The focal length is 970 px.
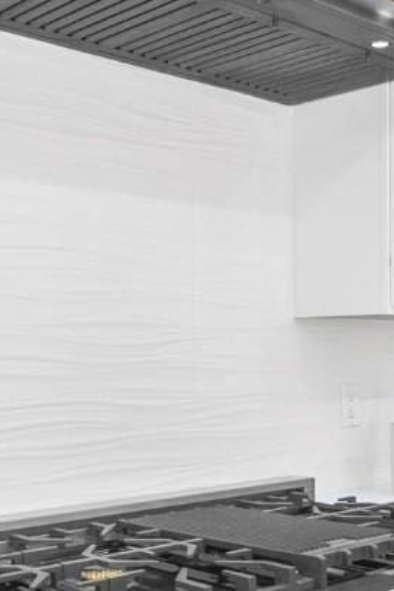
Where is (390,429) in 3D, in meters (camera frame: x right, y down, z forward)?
(0.47, 0.33, 2.36)

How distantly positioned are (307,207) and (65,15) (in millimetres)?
791

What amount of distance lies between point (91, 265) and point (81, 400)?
260 mm

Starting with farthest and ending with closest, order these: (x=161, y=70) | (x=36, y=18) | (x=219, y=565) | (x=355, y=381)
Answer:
(x=355, y=381)
(x=161, y=70)
(x=36, y=18)
(x=219, y=565)

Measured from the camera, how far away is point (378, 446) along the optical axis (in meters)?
2.45

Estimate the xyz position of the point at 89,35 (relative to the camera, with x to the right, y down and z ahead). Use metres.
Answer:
(-0.19, -0.46, 1.79)

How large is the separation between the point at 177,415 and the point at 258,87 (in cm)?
72

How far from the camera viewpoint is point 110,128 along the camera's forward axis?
6.37 ft

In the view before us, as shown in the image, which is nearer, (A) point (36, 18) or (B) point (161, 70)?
(A) point (36, 18)

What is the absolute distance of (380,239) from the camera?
6.85 feet

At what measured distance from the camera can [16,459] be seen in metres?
1.75

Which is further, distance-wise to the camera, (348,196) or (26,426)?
(348,196)

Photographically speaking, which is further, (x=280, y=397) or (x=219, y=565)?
(x=280, y=397)

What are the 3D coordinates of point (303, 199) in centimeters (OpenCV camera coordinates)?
(25, -22, 228)

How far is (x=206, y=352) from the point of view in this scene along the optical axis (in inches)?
82.2

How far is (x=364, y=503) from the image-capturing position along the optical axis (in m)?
1.97

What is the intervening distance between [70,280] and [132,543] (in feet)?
1.81

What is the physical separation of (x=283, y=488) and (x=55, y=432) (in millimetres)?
559

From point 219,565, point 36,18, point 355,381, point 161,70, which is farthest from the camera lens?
point 355,381

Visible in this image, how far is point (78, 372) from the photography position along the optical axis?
1.85m

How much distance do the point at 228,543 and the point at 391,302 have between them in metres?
0.80

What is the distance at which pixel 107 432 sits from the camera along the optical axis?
6.22 feet

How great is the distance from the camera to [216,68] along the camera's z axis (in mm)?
2005
